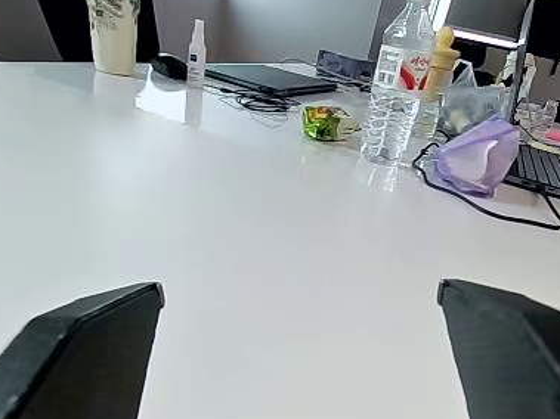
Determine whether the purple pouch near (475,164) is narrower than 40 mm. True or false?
false
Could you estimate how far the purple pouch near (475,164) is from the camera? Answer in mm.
around 578 mm
